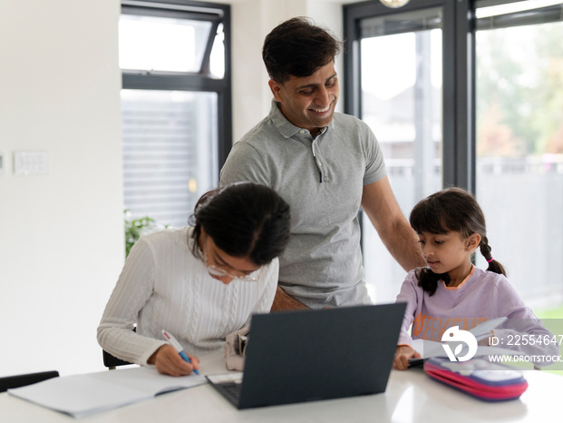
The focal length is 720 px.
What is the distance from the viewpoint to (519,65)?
3.32 meters

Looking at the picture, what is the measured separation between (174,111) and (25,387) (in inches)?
109

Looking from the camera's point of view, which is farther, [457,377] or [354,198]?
[354,198]

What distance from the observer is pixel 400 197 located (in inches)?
156

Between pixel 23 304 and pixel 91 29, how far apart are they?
4.21 ft

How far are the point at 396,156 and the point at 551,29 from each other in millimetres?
1109

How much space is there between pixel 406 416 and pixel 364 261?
2902 millimetres

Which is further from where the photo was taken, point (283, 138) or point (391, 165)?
point (391, 165)

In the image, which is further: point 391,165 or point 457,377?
point 391,165

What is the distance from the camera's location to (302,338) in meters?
1.32

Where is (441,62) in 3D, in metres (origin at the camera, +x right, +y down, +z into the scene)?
(0.81, -0.75, 3.65)

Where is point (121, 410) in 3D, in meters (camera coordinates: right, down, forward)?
(-0.30, 0.38, 1.37)

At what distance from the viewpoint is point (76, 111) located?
10.8ft

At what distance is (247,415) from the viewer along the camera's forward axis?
1.35m

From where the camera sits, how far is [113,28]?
3401mm

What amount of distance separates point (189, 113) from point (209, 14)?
57cm

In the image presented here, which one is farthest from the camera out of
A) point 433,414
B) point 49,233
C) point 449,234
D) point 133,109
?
point 133,109

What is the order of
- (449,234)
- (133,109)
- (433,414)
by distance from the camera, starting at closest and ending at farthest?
(433,414), (449,234), (133,109)

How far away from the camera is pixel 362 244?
422 centimetres

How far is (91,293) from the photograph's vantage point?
3389 millimetres

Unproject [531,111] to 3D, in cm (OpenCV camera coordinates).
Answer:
(114, -46, 329)

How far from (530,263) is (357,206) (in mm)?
1618

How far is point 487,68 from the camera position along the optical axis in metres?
3.45
